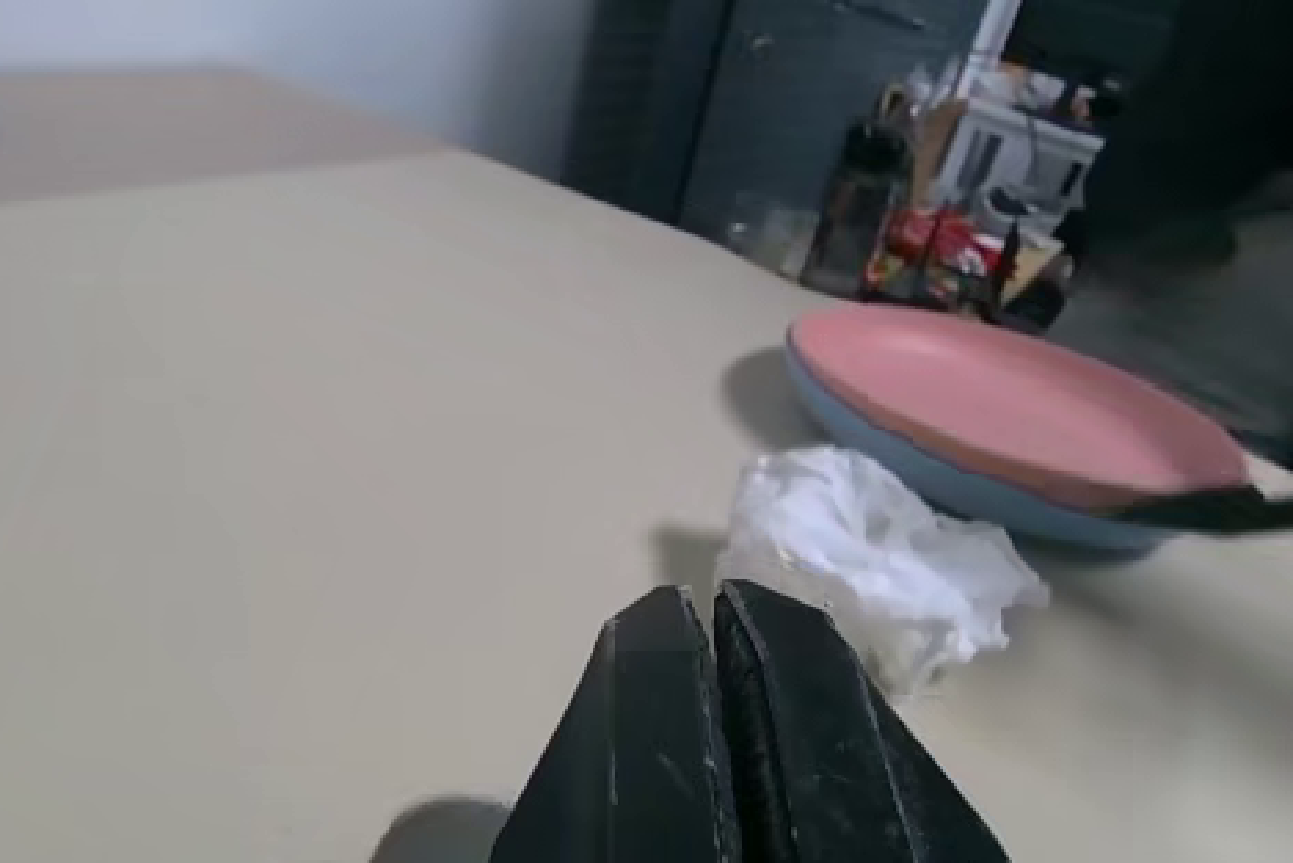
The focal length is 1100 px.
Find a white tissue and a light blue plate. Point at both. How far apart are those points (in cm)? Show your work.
White tissue: pixel (828, 530), depth: about 29.5 cm
Light blue plate: pixel (955, 489), depth: about 38.9 cm
Gap across the image: about 6.6 cm
Depth gap = 38.9 - 29.5 = 9.4 cm
Straight-line distance = sqrt(gap across the image^2 + depth gap^2) = sqrt(6.6^2 + 9.4^2) = 11.5 cm
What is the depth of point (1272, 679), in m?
0.36
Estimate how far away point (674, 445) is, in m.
0.40
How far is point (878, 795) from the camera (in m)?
0.07
